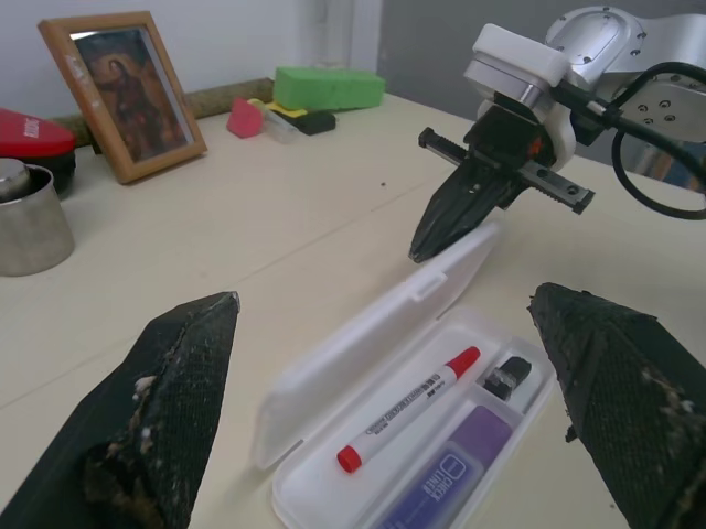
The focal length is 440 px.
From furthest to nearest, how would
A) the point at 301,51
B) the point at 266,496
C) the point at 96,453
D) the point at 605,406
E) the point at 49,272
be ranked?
the point at 301,51 → the point at 49,272 → the point at 266,496 → the point at 605,406 → the point at 96,453

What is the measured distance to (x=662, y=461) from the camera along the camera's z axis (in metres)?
0.06

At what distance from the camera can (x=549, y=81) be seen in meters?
0.23

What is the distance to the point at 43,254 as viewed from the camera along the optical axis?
0.37 meters

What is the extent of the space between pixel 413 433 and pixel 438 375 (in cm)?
4.6

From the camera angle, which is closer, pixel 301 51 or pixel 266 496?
pixel 266 496

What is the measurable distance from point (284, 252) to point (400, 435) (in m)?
0.21

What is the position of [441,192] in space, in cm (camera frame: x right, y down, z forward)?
(6.1, -5.0, 30.7)

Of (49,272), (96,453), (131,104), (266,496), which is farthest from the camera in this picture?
(131,104)

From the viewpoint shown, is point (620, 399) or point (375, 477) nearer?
point (620, 399)

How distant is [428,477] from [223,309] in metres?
0.19

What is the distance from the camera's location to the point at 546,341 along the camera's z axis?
97mm

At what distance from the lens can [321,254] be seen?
16.51 inches

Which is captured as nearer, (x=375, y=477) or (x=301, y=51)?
(x=375, y=477)

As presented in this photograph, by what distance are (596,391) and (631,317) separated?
0.048 feet

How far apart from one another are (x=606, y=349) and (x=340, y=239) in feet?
1.22

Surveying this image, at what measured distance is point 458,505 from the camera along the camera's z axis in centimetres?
22.8

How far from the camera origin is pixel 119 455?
2.18 inches

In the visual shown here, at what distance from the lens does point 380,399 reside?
286 mm

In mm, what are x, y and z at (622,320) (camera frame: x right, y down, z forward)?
(46, 10, 75)

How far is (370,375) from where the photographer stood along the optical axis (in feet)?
0.96

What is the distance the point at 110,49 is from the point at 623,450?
24.04 inches

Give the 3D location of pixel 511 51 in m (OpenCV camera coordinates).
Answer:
(0.083, -0.114, 0.233)
